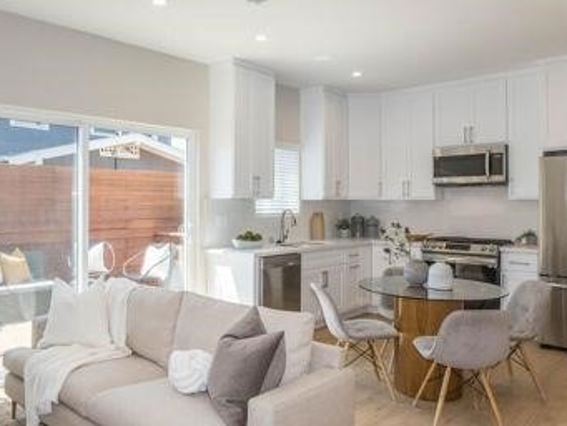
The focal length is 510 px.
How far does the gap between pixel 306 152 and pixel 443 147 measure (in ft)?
5.26

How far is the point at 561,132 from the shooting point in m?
5.60

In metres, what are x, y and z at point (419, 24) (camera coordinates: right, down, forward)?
(1.07, -1.54, 4.39)

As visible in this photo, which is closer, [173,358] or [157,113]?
[173,358]

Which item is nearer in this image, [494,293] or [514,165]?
[494,293]

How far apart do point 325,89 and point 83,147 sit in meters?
3.39

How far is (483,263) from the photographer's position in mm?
5996

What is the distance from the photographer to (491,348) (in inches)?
135

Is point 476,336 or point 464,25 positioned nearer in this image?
point 476,336

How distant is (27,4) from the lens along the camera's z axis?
3.50m

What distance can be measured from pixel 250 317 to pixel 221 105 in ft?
10.7

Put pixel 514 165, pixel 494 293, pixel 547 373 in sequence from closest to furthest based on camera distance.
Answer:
pixel 494 293 < pixel 547 373 < pixel 514 165

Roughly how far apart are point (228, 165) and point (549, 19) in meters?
2.95

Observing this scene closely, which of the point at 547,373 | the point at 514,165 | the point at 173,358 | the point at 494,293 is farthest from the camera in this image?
the point at 514,165

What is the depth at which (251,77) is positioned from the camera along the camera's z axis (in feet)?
17.8

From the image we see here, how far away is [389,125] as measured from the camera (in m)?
7.04

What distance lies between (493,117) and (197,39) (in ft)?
11.9

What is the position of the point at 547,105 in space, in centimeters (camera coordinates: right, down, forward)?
(259, -108, 569)

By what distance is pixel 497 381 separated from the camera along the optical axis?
4.52 m

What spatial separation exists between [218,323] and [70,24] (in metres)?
2.83

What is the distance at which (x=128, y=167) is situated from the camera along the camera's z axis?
15.5ft

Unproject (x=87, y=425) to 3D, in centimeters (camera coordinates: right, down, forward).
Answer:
(-103, 112, 254)

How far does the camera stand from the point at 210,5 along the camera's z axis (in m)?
3.75
